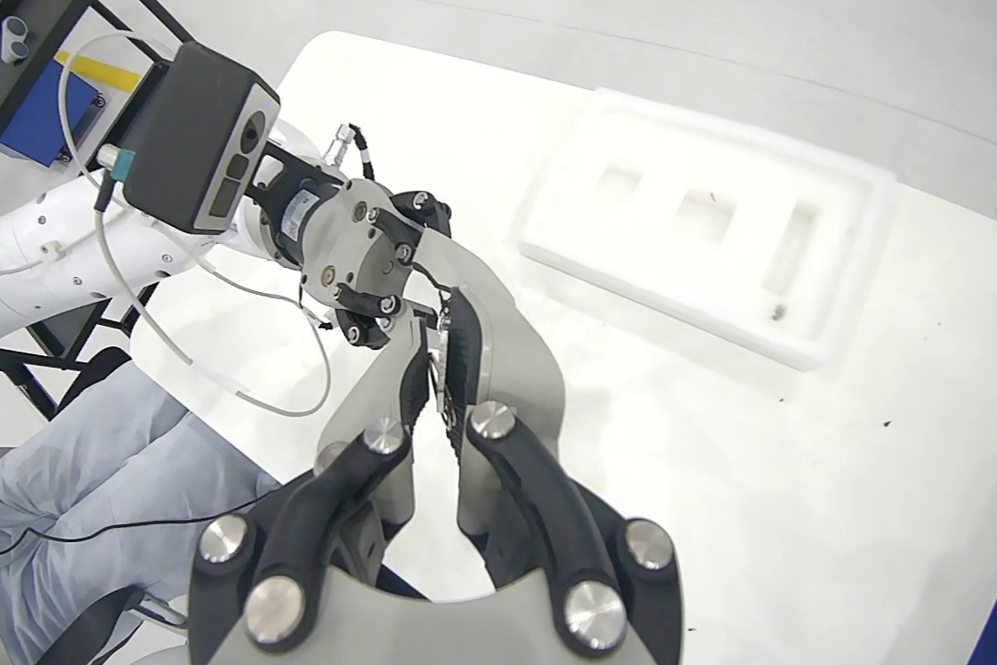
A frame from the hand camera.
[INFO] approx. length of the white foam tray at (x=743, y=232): 32.1 cm
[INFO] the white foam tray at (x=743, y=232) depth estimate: 40.4 cm
